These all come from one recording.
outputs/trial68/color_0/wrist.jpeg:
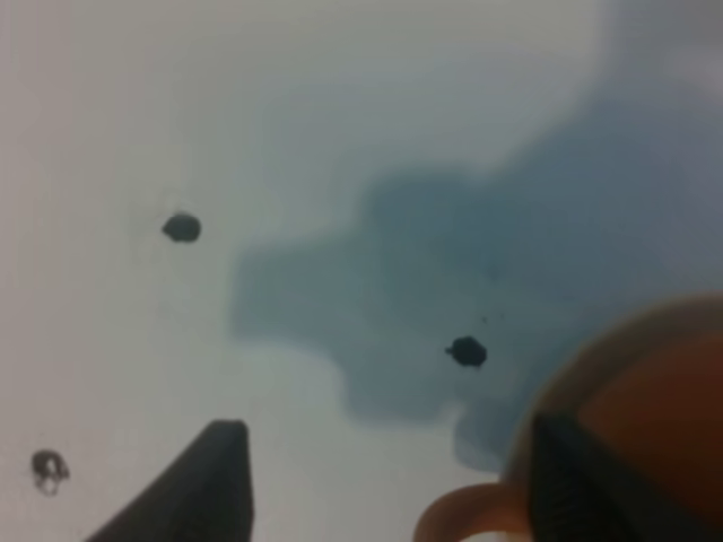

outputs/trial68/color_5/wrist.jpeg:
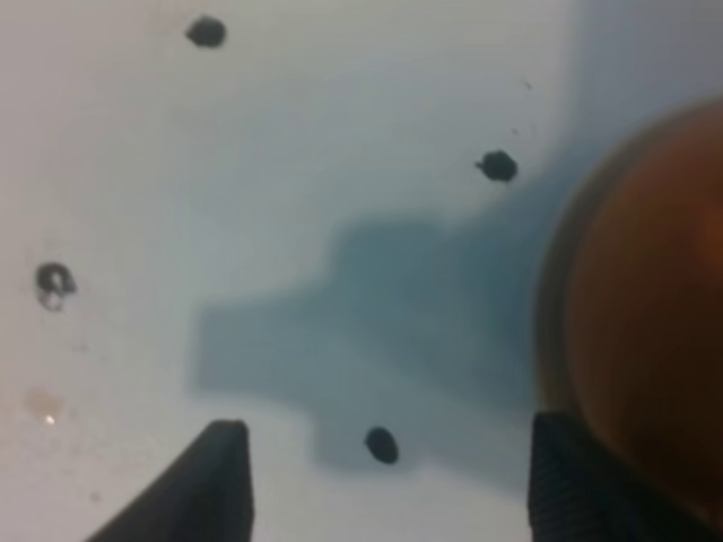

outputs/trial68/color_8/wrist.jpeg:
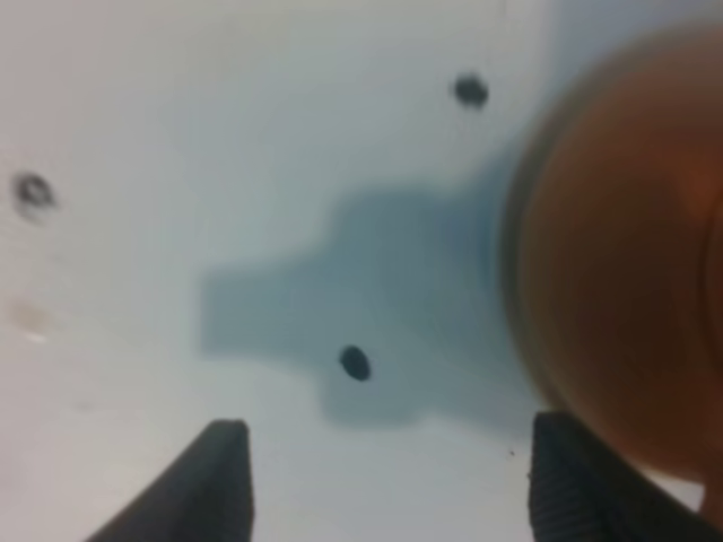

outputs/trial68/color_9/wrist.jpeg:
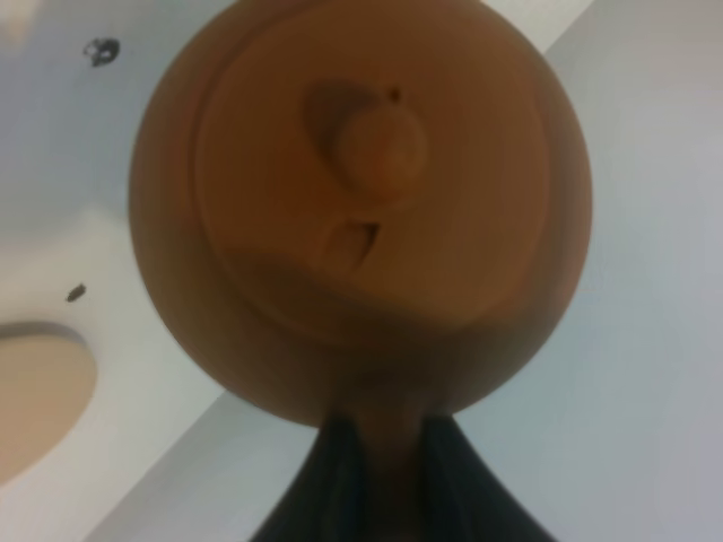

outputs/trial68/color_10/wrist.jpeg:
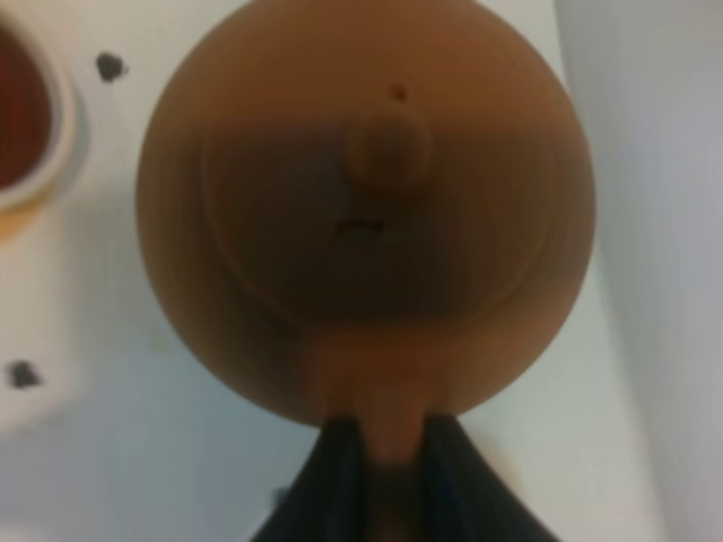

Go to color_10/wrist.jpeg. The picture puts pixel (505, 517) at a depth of 8.4 centimetres.
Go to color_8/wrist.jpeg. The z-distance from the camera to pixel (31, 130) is 16.0 centimetres.
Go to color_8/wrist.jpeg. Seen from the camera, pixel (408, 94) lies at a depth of 16.4 centimetres.
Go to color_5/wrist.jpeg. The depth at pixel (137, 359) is 16.5 centimetres.
